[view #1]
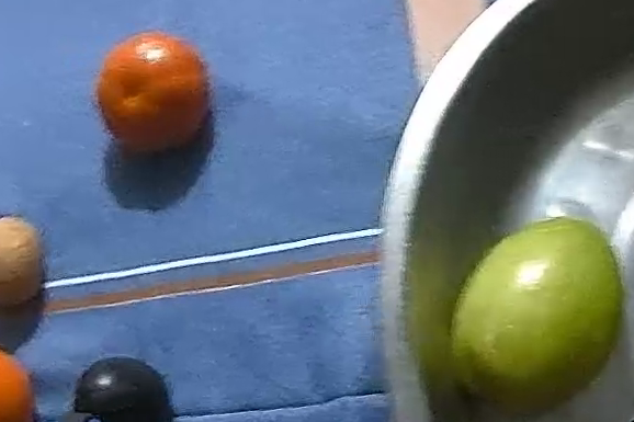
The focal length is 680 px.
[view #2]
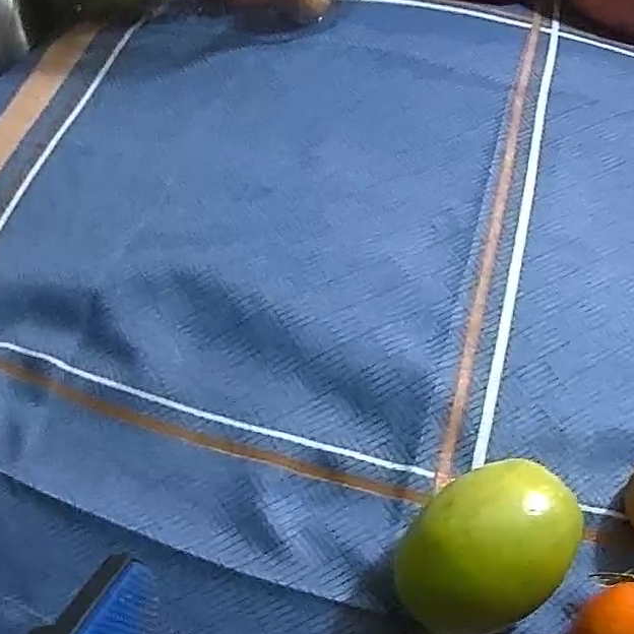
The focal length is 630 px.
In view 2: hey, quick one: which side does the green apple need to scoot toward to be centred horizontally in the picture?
left
